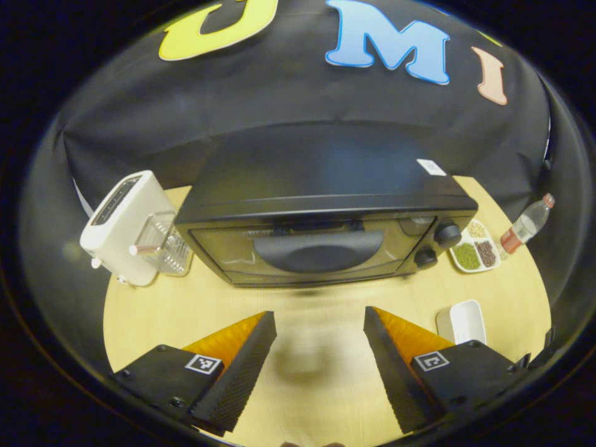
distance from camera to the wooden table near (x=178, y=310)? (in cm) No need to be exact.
25 cm
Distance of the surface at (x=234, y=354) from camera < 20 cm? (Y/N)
Y
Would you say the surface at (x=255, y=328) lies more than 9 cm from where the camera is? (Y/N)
Y
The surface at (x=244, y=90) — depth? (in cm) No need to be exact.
27 cm
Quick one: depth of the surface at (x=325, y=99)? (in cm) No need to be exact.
29 cm
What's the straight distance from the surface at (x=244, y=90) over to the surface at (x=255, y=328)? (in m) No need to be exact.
0.39 m
